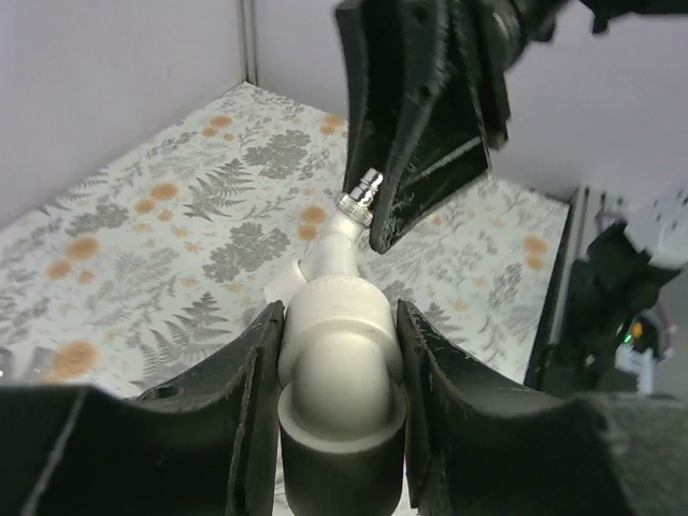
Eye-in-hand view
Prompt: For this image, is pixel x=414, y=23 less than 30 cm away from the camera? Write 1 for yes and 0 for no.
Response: 1

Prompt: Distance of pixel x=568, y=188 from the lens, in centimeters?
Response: ~80.3 cm.

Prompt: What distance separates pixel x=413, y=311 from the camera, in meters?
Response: ~0.131 m.

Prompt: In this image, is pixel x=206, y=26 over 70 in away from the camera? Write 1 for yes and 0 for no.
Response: 0

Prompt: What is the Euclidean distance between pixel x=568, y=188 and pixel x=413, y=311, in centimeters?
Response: ~79.6 cm.

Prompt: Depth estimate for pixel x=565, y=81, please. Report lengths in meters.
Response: ~0.682 m.

